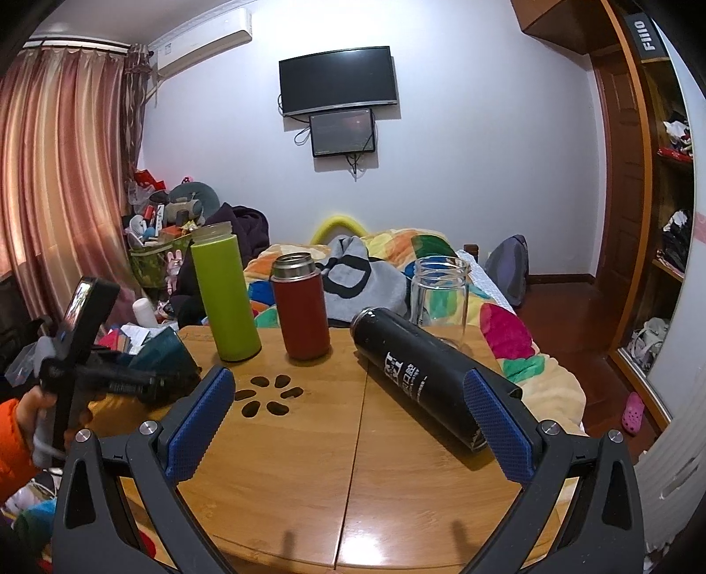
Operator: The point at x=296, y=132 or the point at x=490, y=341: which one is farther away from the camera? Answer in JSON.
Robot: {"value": "point at x=296, y=132"}
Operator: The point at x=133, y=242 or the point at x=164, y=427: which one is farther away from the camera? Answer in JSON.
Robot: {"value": "point at x=133, y=242"}
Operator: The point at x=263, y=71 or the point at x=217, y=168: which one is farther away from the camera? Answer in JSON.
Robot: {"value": "point at x=217, y=168"}
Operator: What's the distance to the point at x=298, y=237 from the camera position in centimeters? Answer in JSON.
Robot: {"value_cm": 191}
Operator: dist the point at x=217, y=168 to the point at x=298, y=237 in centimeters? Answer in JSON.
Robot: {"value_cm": 84}
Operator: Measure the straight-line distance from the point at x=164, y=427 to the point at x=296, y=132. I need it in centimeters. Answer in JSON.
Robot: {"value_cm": 191}
